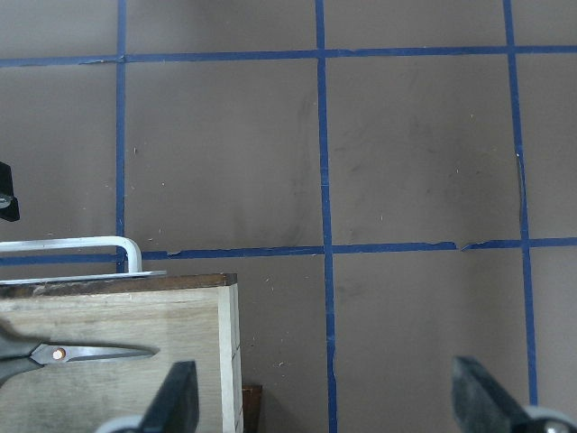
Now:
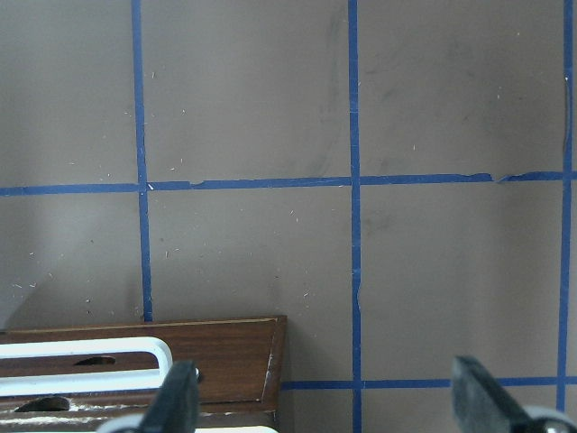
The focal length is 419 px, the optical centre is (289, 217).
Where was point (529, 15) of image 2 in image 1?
[480, 99]
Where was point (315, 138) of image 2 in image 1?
[289, 209]
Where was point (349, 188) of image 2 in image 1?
[322, 256]
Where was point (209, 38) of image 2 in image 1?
[189, 117]
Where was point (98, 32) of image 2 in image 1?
[84, 111]
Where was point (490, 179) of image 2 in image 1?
[455, 247]
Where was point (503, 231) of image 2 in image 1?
[470, 297]
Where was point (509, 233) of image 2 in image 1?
[476, 298]
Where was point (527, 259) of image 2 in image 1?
[494, 324]
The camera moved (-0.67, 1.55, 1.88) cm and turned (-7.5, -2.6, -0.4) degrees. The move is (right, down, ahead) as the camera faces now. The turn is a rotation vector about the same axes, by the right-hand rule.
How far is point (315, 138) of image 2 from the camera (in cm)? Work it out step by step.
Match in image 1: (289, 209)
Lens distortion: small
Without the rotation = (289, 209) rotated by (7.5, 2.6, 0.4) degrees = (308, 154)
Shift in y = 154 - 138 = 16 px
Pixels from centre = 154 - 217 = -63 px
Depth = (focal length × move down - pixels from centre × move ahead) / shift = (419 × 1.55 - (-63) × 1.88) / 16 = (649.45 - (-118.44)) / 16 = 767.89 / 16 = 48.0 cm
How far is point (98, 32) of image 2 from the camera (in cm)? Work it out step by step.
Match in image 1: (84, 111)
Lens distortion: small
Without the rotation = (84, 111) rotated by (7.5, 2.6, 0.4) degrees = (100, 52)
Shift in y = 52 - 32 = 20 px
Pixels from centre = 52 - 217 = -165 px
Depth = (focal length × move down - pixels from centre × move ahead) / shift = (419 × 1.55 - (-165) × 1.88) / 20 = (649.45 - (-310.2)) / 20 = 959.65 / 20 = 48.0 cm
